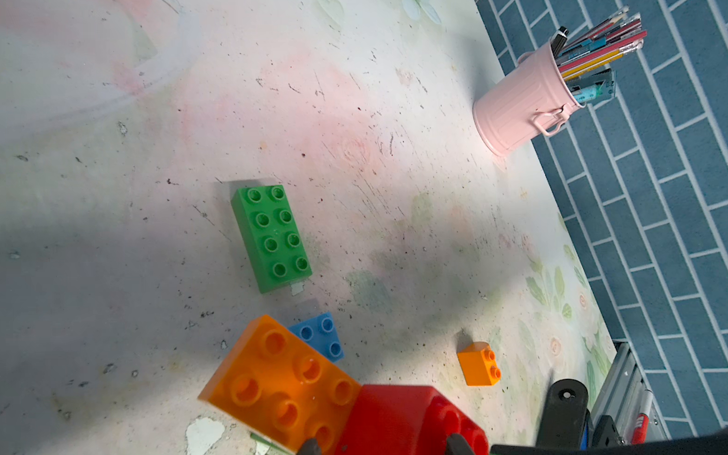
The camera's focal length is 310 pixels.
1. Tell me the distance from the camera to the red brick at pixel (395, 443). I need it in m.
approx. 0.086 metres
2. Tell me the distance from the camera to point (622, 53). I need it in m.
approx. 0.386 metres
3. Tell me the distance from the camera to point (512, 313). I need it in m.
approx. 0.370 metres
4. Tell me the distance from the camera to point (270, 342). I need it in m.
approx. 0.104 metres
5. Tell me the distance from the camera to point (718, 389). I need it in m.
approx. 0.475 metres
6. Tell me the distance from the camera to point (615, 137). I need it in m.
approx. 0.543 metres
